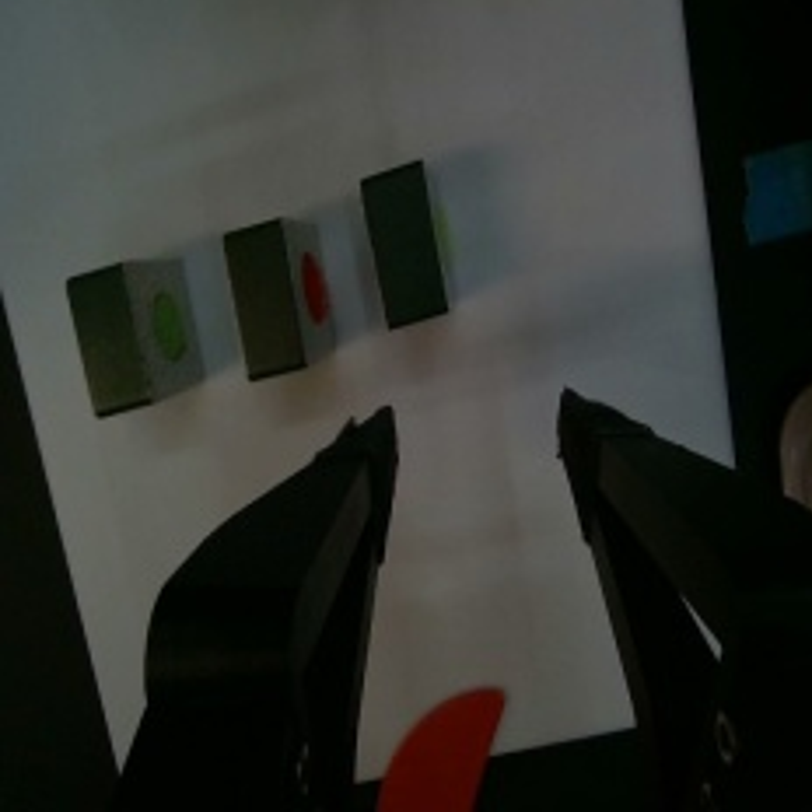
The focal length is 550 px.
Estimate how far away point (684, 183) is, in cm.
19.8
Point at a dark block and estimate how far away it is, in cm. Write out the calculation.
Position in the image: (397, 204)
Endpoints: (375, 250), (434, 239)
Size in the image = √((434 - 375)² + (250 - 239)²) = 60 px
Physical size ≈ 1.9 cm
Depth = focal length × physical size / size in the image = 550 × 1.9 / 60 = 17.4 cm
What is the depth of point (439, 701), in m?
0.227
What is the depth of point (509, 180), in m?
0.202
